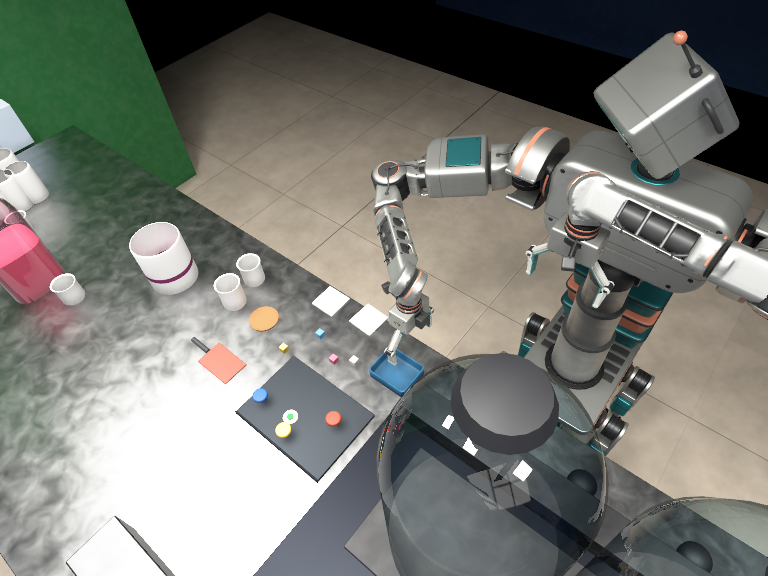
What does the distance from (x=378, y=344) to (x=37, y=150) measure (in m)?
1.770

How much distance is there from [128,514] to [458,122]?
3.201 metres

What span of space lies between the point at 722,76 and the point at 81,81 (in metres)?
4.131

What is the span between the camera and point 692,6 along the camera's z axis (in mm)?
3655

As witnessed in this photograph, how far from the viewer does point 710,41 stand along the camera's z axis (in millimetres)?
3719

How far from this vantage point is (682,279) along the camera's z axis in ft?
4.008

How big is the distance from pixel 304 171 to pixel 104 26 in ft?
4.332

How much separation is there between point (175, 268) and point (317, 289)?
17.07 inches

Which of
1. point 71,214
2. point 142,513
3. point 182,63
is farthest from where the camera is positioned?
point 182,63

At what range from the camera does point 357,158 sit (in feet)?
11.619

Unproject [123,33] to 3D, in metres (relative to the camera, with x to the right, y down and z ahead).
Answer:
(-1.344, -1.313, 2.750)

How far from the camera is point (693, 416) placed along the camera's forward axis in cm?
228.0

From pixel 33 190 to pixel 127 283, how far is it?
0.628 meters

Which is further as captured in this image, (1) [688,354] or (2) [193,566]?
(1) [688,354]

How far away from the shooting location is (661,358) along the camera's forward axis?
97.05 inches

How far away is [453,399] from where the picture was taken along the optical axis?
595 millimetres

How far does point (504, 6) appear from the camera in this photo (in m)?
4.519

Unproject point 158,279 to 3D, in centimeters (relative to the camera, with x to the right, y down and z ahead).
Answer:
(-69.0, -2.6, 163.0)

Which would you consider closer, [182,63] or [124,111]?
[124,111]

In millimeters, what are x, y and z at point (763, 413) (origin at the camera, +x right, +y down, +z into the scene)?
(1617, 535, 2270)

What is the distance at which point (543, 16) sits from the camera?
4360 mm

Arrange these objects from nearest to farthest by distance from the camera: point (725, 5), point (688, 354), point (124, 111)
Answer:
1. point (688, 354)
2. point (124, 111)
3. point (725, 5)

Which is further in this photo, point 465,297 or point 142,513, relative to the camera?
point 465,297
